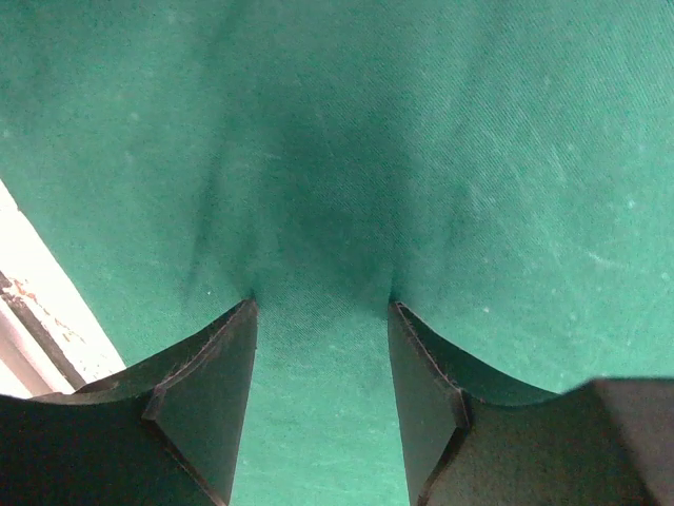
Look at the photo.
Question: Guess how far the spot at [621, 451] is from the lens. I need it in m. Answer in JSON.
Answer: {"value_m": 0.032}

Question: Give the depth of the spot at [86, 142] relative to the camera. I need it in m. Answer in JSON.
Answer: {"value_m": 0.135}

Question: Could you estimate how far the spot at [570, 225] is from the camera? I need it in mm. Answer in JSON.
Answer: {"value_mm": 132}

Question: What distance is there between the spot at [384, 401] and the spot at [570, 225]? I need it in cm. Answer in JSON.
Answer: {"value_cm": 9.8}

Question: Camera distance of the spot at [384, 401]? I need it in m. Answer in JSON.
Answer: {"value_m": 0.171}

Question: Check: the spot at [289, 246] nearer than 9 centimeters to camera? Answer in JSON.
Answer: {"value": false}

